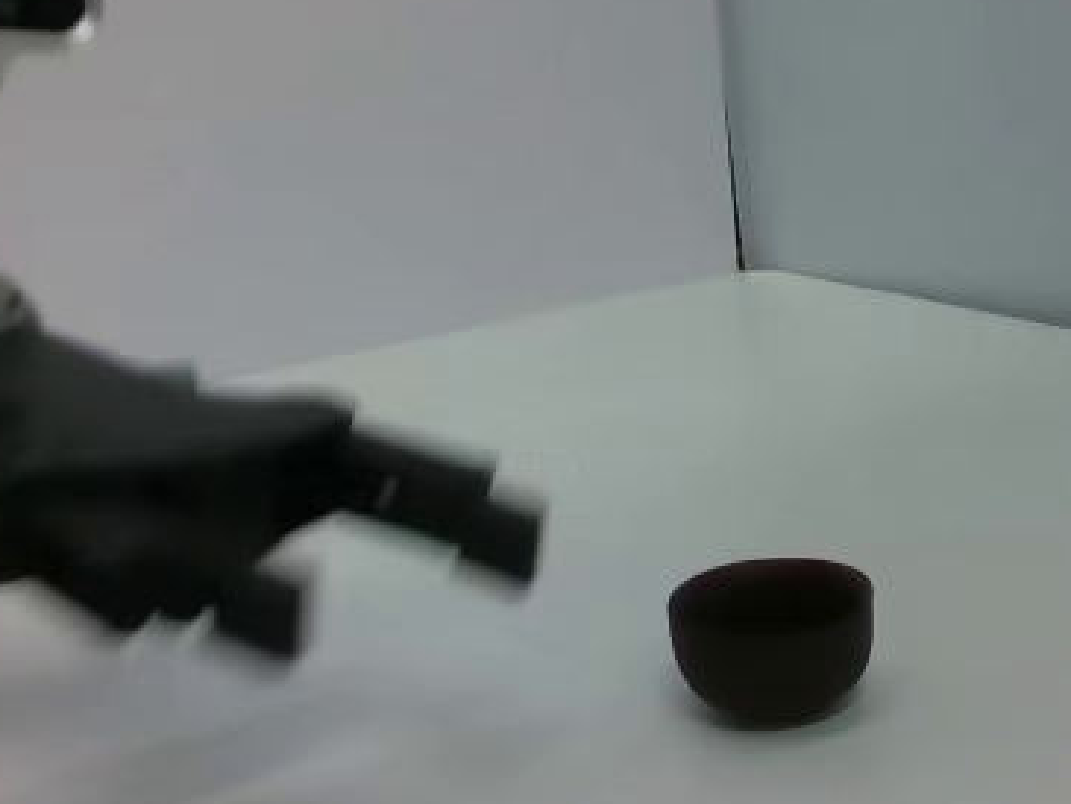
<question>Need depth of the teacup from the camera. A rough figure will do.</question>
<answer>roughly 42cm</answer>
<question>Is the teacup small enough across to fit a 3cm opening?</question>
<answer>nope</answer>
